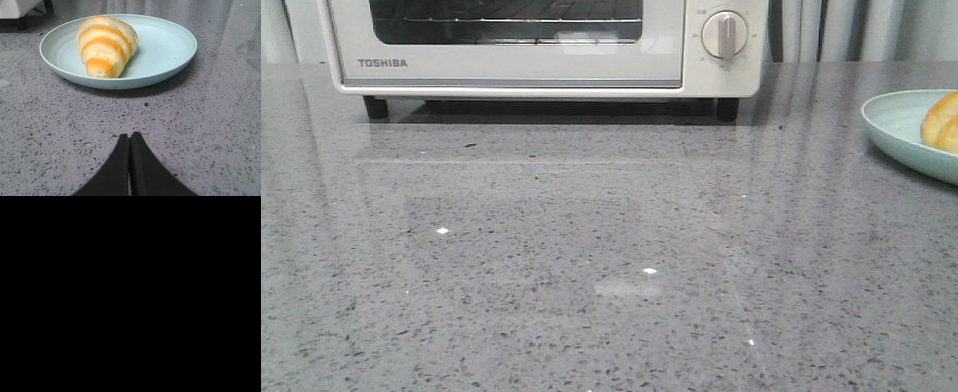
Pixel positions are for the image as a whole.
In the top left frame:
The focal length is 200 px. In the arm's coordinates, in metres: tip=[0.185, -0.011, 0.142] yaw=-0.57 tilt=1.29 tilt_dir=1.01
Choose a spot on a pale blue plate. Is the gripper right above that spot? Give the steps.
Pale blue plate: pixel (167, 49)
Going straight down, the gripper lands at: (135, 182)
Error right in the picture ~ 0.054 m
Error up in the picture ~ 0.197 m
Picture right, in the arm's axes = (cos(yaw), sin(yaw)) = (cos(-0.57), sin(-0.57)) = (0.842, -0.540)
Picture up, in the arm's axes = (-sin(yaw), cos(yaw)) = (0.540, 0.842)
Move = error right * picture right + error up * picture up = 0.054 * (0.842, -0.540) + 0.197 * (0.540, 0.842) = (0.152, 0.137) m
New position = tip + move = (0.185, -0.011) + (0.152, 0.137) = (0.337, 0.126) m
Distance to move = sqrt(0.152**2 + 0.137**2) = 0.205 m
Lined up (within 0.02 m)? 0.205 >= 0.02, so no
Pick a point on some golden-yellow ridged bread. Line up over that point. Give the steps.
Golden-yellow ridged bread: pixel (106, 45)
Going straight down, the gripper lands at: (135, 182)
Error right in the picture ~ -0.025 m
Error up in the picture ~ 0.136 m
Picture right, in the arm's axes = (cos(yaw), sin(yaw)) = (cos(-0.57), sin(-0.57)) = (0.842, -0.540)
Picture up, in the arm's axes = (-sin(yaw), cos(yaw)) = (0.540, 0.842)
Move = error right * picture right + error up * picture up = -0.025 * (0.842, -0.540) + 0.136 * (0.540, 0.842) = (0.052, 0.128) m
New position = tip + move = (0.185, -0.011) + (0.052, 0.128) = (0.237, 0.117) m
Distance to move = sqrt(0.052**2 + 0.128**2) = 0.138 m
Lined up before the move (within 0.02 m)? 0.138 >= 0.02, so no
